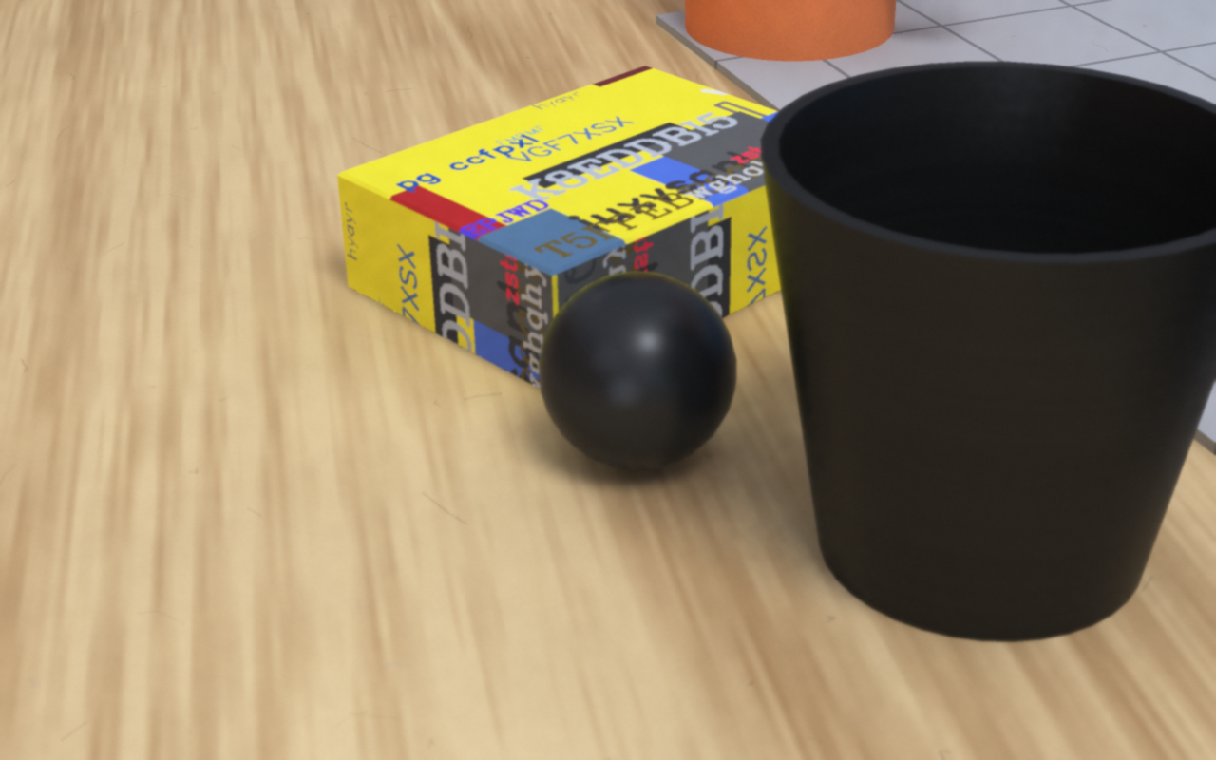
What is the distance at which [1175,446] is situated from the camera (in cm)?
29.9

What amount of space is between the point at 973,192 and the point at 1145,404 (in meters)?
0.071

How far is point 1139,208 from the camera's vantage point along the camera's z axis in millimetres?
329

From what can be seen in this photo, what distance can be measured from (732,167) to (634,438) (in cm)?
9.7

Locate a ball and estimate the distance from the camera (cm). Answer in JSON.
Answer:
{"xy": [637, 370], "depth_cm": 33.8}

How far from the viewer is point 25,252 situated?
1.491 ft

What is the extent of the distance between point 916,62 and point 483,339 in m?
0.213

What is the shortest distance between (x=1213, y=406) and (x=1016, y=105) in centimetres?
8.4

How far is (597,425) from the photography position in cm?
34.3

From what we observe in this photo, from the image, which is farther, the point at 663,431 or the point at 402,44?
the point at 402,44

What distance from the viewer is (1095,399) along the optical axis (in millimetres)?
280

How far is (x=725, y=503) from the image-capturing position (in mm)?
352

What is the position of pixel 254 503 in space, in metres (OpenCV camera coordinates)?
(-0.068, 0.024, 0.355)

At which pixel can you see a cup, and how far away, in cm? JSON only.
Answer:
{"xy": [991, 366], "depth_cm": 27.7}

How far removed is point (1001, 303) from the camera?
10.60 inches

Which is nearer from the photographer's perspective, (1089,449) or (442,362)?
(1089,449)

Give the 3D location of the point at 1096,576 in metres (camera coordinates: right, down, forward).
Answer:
(0.082, 0.033, 0.307)

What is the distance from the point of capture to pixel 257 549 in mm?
341

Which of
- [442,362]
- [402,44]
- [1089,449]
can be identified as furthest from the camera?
[402,44]
